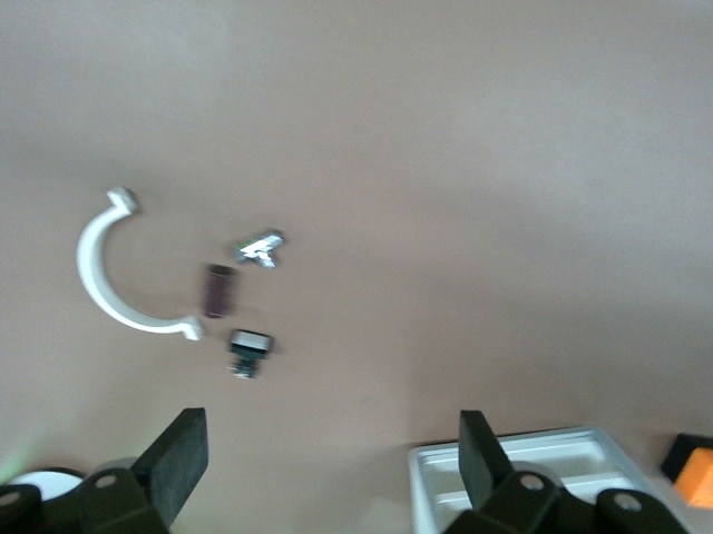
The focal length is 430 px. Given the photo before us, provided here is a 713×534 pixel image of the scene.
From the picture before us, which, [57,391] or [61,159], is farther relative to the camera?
[57,391]

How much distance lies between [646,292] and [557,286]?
0.410 ft

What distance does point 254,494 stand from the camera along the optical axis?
661mm

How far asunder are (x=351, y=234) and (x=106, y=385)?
0.40m

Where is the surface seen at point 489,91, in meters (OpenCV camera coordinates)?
(0.144, -0.200, 0.476)

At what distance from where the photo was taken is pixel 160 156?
48.5cm

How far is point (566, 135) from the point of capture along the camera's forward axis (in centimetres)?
49.6

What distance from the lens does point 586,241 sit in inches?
21.39

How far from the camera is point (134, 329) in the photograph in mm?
557

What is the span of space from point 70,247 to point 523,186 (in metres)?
0.55

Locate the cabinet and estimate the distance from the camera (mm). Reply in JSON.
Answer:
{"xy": [570, 458], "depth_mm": 639}

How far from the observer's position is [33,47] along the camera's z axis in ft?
1.45

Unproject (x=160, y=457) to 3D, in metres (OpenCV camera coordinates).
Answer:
(-0.055, 0.052, 0.119)

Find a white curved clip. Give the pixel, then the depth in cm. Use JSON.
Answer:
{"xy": [90, 265], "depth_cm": 50.9}

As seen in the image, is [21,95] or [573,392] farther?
[573,392]

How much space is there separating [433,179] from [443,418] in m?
0.35

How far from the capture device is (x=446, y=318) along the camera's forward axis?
0.57 metres

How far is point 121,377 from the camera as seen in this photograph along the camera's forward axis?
580 mm

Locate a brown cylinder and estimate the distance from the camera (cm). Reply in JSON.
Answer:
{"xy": [217, 289], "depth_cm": 51.9}
